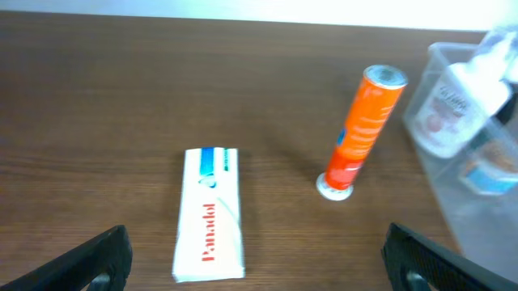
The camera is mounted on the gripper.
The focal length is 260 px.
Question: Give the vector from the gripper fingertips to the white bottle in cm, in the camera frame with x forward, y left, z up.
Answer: (14.7, -19.7, 8.3)

